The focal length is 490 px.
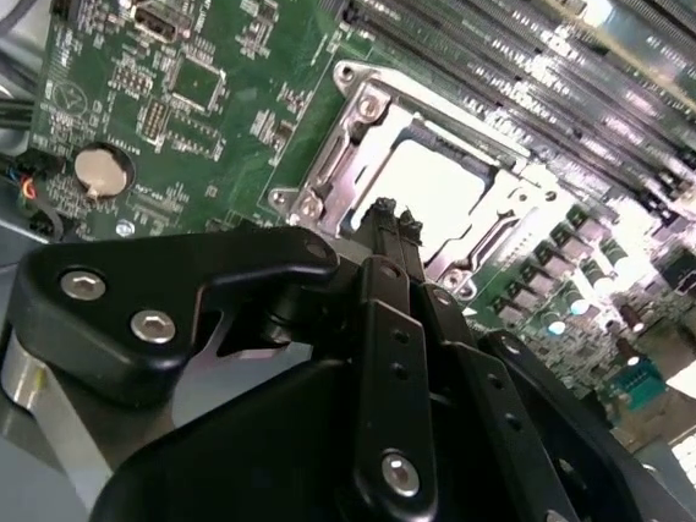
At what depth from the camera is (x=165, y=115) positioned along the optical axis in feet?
0.597

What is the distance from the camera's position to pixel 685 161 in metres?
0.180

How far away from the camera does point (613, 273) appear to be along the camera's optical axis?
21.1 centimetres

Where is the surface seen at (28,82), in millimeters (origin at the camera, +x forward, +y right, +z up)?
(188, -124, 69)

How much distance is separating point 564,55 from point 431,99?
46mm

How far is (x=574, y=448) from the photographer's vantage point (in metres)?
0.094

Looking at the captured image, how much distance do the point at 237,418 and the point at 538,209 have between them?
16.6 cm

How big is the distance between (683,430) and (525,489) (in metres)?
0.207

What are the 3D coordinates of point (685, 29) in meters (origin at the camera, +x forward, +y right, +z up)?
(0.152, 0.106, 0.073)

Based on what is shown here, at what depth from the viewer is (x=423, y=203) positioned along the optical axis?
190 mm

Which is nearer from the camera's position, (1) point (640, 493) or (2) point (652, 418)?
(1) point (640, 493)

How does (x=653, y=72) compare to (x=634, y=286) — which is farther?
(x=634, y=286)

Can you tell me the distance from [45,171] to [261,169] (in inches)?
3.20

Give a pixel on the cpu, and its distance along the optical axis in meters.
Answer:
(442, 181), 0.184 meters

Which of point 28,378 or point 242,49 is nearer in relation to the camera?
point 28,378

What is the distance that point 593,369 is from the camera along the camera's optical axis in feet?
0.809

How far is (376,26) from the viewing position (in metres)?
0.161

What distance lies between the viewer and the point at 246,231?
0.348ft
